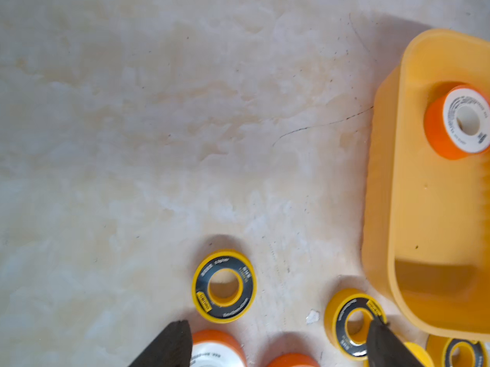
Operator: sideways + vertical offset from gripper axis to the matching spool at pixel 459,116
Robot: 19.8cm right, then 3.1cm up.
Operator: From the fingertips, how far forward (along the gripper axis) is the matching spool at pixel 459,116?
Robot: 21.6cm.
